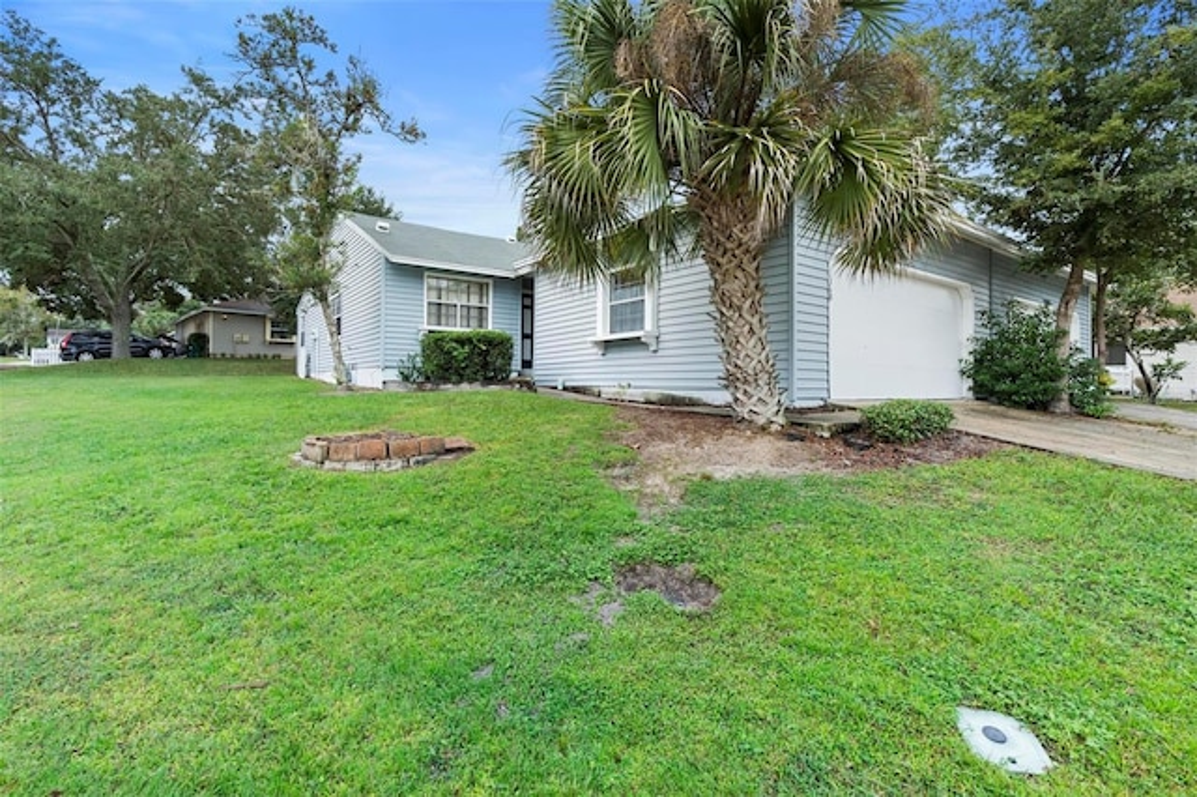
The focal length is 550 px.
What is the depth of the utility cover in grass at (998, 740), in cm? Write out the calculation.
Edges: (955, 717), (1053, 766)
True span ~ 41.1 cm
Span in pixels = sqrt((1053 - 955)**2 + (766 - 717)**2) = 110 px
Depth = focal length * true span / span in pixels = 550 * 41.1 / 110 = 205.5 cm
